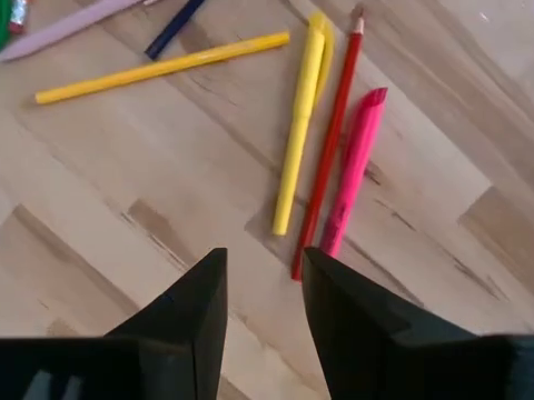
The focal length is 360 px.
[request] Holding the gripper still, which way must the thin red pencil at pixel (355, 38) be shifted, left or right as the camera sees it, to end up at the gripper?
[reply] Left
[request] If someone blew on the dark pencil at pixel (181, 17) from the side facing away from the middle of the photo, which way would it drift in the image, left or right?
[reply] Right
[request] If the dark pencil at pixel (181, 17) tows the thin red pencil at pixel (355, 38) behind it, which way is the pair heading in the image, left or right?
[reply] Left
